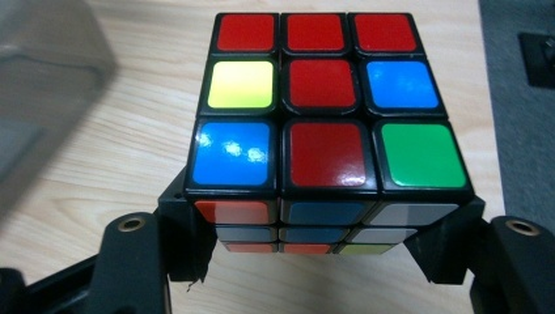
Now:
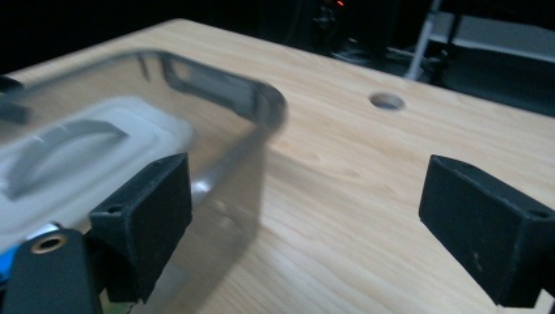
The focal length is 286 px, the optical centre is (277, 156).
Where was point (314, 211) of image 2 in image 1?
[182, 39]
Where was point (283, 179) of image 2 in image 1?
[144, 21]
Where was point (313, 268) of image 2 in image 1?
[185, 85]
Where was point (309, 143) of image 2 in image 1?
out of view
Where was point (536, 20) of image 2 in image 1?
out of view
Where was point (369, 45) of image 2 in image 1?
out of view
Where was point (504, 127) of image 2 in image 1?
out of view
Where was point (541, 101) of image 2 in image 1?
out of view
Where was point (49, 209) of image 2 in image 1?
out of view
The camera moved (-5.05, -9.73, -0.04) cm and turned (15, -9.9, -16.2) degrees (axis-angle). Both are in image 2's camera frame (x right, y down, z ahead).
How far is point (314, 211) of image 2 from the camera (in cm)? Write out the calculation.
Same point in image 1: (182, 39)
Lens distortion: small
Without the rotation = (182, 39) rotated by (-15, 9.9, 16.2) degrees = (261, 109)
Shift in y = 109 - 211 = -102 px
Pixels from centre = 109 - 156 = -47 px
Depth = (focal length * move down - pixels from centre * move ahead) / shift = (286 * (-9.73) - (-47) * (-0.04)) / (-102) = (-2782.78 - 1.88) / (-102) = -2784.66 / (-102) = 27.3 cm
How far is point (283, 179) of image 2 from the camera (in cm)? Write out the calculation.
Same point in image 1: (144, 21)
Lens distortion: small
Without the rotation = (144, 21) rotated by (-15, 9.9, 16.2) degrees = (235, 88)
Shift in y = 88 - 179 = -91 px
Pixels from centre = 88 - 156 = -68 px
Depth = (focal length * move down - pixels from centre * move ahead) / shift = (286 * (-9.73) - (-68) * (-0.04)) / (-91) = (-2782.78 - 2.72) / (-91) = -2785.5 / (-91) = 30.6 cm
